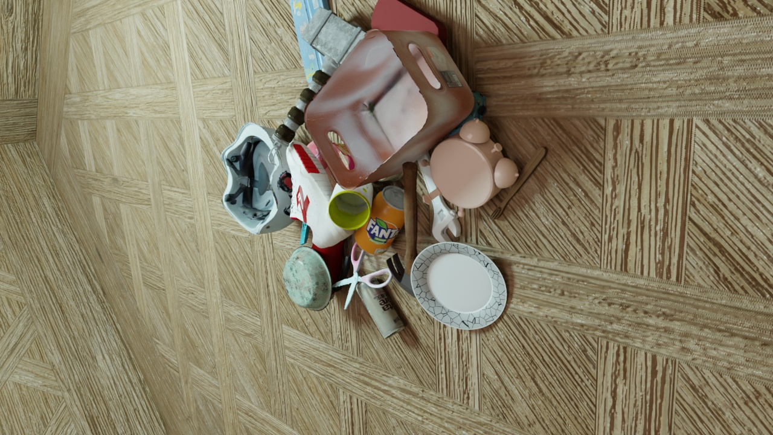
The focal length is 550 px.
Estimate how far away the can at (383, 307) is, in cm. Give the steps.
Opposite edges: (361, 283), (390, 335)
Physical size across the view ≈ 13.5 cm
Size in the image = √((390 - 361)² + (335 - 283)²) = 60 px
Depth = focal length · physical size / size in the image = 550 · 13.5 / 60 = 123.8 cm
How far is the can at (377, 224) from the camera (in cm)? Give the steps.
Opposite edges: (401, 188), (366, 252)
Physical size across the view ≈ 15.2 cm
Size in the image = √((401 - 366)² + (252 - 188)²) = 73 px
Depth = focal length · physical size / size in the image = 550 · 15.2 / 73 = 114.5 cm
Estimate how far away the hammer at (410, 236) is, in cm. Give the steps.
Opposite edges: (409, 161), (400, 286)
Physical size across the view ≈ 24.2 cm
Size in the image = √((409 - 400)² + (286 - 161)²) = 125 px
Depth = focal length · physical size / size in the image = 550 · 24.2 / 125 = 106.5 cm
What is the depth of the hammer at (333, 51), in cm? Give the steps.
Opposite edges: (358, 27), (269, 160)
Physical size across the view ≈ 32.5 cm
Size in the image = √((358 - 269)² + (160 - 27)²) = 160 px
Depth = focal length · physical size / size in the image = 550 · 32.5 / 160 = 111.7 cm
